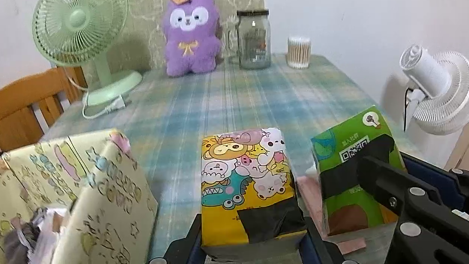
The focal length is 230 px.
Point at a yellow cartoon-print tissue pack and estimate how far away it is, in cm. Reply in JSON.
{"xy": [250, 189], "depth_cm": 11.5}
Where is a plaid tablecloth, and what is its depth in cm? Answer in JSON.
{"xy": [272, 94], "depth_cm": 40.0}
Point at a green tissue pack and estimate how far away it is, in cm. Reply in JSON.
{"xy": [356, 173], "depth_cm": 12.2}
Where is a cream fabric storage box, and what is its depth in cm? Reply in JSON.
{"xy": [100, 195], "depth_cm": 11.9}
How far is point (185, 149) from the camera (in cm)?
29.2
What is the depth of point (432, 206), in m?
0.064
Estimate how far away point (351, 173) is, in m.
0.127
